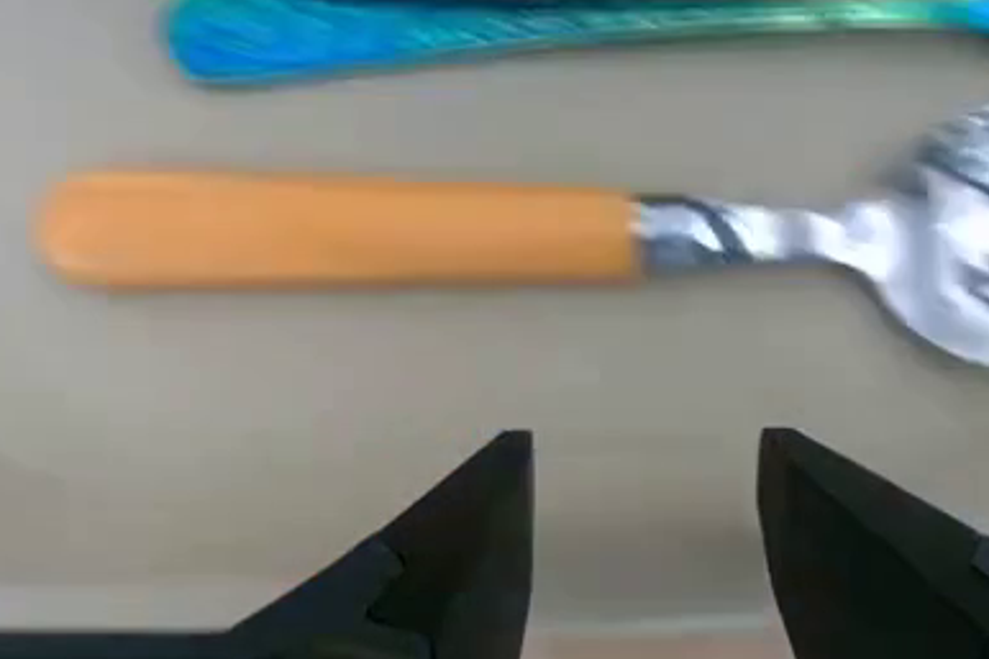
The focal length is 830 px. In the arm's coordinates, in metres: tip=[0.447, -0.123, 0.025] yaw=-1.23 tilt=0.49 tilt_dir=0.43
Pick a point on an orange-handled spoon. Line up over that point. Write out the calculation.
Orange-handled spoon: pixel (357, 229)
Where the gripper would land: (635, 453)
Offset right in the picture ≈ -0.044 m
Offset up in the picture ≈ 0.035 m
Picture right, in the arm's axes = (cos(yaw), sin(yaw)) = (cos(-1.23), sin(-1.23)) = (0.334, -0.942)
Picture up, in the arm's axes = (-sin(yaw), cos(yaw)) = (0.942, 0.334)
Move = offset right × picture right + offset up × picture up = -0.044 × (0.334, -0.942) + 0.035 × (0.942, 0.334) = (0.018, 0.053) m
Target = tip + move = (0.447, -0.123) + (0.018, 0.053) = (0.465, -0.070) m
Distance to move = √(0.018² + 0.053²) = 0.056 m
Lined up to begin with (within 0.02 m)? 0.056 ≥ 0.02, so no
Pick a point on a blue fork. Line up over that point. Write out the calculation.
Blue fork: pixel (611, 19)
Where the gripper would land: (635, 453)
Offset right in the picture ≈ -0.004 m
Offset up in the picture ≈ 0.070 m
Picture right, in the arm's axes = (cos(yaw), sin(yaw)) = (cos(-1.23), sin(-1.23)) = (0.334, -0.942)
Picture up, in the arm's axes = (-sin(yaw), cos(yaw)) = (0.942, 0.334)
Move = offset right × picture right + offset up × picture up = -0.004 × (0.334, -0.942) + 0.070 × (0.942, 0.334) = (0.065, 0.027) m
Target = tip + move = (0.447, -0.123) + (0.065, 0.027) = (0.512, -0.096) m
Distance to move = √(0.065² + 0.027²) = 0.070 m
Lined up to begin with (within 0.02 m)? 0.070 ≥ 0.02, so no
